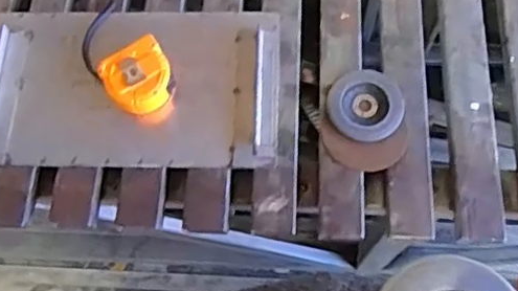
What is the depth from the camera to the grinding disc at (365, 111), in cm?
74.4
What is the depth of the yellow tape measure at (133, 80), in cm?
75.5
